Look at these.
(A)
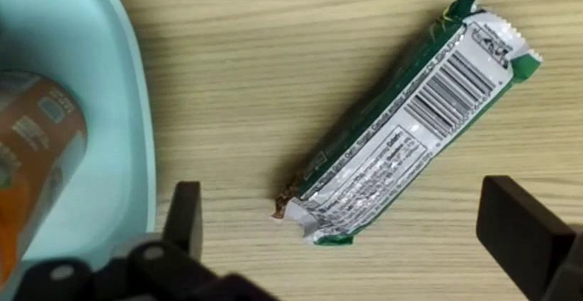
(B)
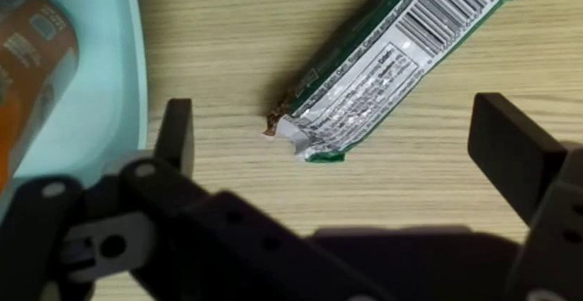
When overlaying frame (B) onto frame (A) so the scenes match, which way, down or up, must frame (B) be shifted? down
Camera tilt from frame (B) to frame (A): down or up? up
